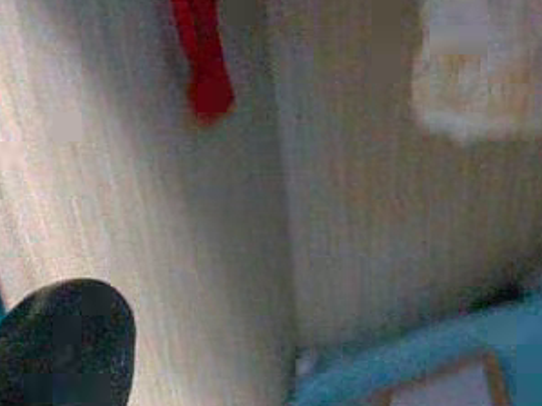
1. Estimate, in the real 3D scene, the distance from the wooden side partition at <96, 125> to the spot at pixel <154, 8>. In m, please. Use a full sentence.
Between the wooden side partition at <96, 125> and the spot at pixel <154, 8>, the distance is 0.082 meters.
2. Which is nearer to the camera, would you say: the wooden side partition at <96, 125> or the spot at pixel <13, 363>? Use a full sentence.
Measured from the camera, the closer of the wooden side partition at <96, 125> and the spot at pixel <13, 363> is the spot at pixel <13, 363>.
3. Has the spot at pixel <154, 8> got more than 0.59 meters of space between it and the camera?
no
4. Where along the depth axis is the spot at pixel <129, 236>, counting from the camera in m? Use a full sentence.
The camera's distance to the spot at pixel <129, 236> comes out to 0.334 meters.
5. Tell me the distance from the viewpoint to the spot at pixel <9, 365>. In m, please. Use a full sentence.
The spot at pixel <9, 365> appears at a camera distance of 0.075 meters.
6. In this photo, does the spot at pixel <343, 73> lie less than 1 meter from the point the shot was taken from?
yes
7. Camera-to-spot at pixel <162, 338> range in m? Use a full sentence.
The distance between the lens and the spot at pixel <162, 338> is 0.359 meters.
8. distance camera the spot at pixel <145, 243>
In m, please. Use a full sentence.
Looking through the camera, the spot at pixel <145, 243> is about 0.350 meters away.
